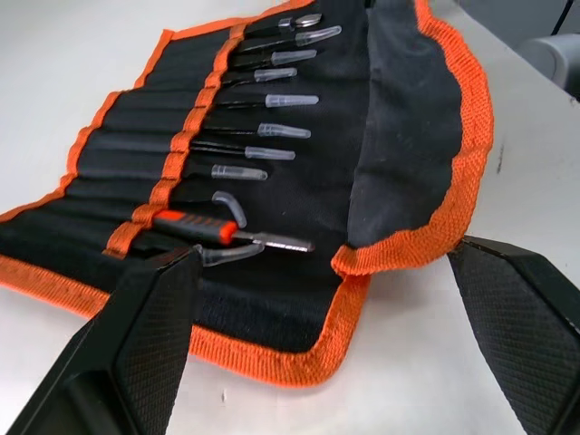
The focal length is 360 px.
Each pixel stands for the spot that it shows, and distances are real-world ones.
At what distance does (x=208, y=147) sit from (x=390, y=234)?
0.102 metres

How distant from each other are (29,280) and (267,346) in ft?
0.310

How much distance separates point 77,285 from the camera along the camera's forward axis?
12.9 cm

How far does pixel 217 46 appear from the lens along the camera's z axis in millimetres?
218

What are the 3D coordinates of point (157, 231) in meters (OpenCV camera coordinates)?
(-0.055, 0.006, 0.147)

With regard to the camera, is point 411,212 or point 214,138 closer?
point 411,212

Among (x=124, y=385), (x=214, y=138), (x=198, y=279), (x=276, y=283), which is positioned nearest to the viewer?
(x=124, y=385)

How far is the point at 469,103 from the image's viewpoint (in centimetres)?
11.6

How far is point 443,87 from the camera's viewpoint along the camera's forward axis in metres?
0.127

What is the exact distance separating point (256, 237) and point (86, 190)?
94 millimetres

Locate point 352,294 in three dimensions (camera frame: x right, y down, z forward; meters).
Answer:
(0.021, 0.026, 0.118)

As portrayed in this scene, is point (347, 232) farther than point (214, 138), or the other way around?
point (214, 138)

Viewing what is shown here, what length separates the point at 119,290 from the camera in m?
0.068

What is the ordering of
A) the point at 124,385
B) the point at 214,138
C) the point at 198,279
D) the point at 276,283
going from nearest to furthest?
the point at 124,385 < the point at 198,279 < the point at 276,283 < the point at 214,138

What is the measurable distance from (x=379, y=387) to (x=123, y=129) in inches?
6.93

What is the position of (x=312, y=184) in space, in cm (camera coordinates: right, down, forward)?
(0.9, -1.4, 14.9)

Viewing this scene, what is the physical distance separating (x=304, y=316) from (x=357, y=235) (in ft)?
0.105

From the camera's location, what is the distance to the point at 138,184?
0.545 feet

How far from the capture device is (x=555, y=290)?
0.063m

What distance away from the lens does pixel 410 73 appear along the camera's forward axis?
0.142m

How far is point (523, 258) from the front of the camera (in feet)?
0.236

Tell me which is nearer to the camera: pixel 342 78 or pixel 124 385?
pixel 124 385

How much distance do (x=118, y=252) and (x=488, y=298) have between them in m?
0.128
